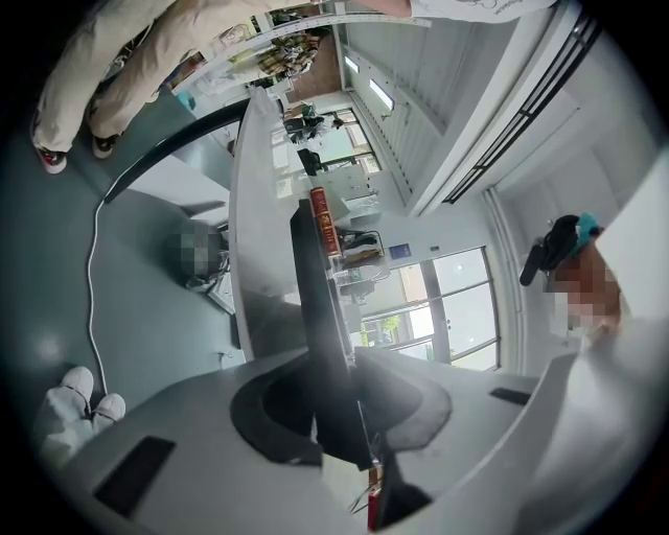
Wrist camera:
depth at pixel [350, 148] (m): 3.32
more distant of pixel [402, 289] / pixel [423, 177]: pixel [402, 289]
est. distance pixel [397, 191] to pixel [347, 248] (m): 1.72
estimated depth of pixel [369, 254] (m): 2.82
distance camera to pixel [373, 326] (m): 3.26
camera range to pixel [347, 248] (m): 2.85
